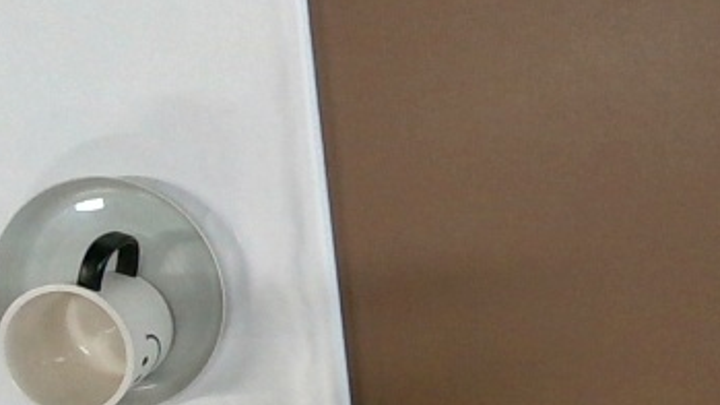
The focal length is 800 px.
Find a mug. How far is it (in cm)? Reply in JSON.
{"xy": [85, 339], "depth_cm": 62.4}
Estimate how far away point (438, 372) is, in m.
0.627
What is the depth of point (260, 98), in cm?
59.5
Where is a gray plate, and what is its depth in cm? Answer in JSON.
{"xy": [48, 236], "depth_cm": 61.4}
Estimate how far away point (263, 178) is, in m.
0.606
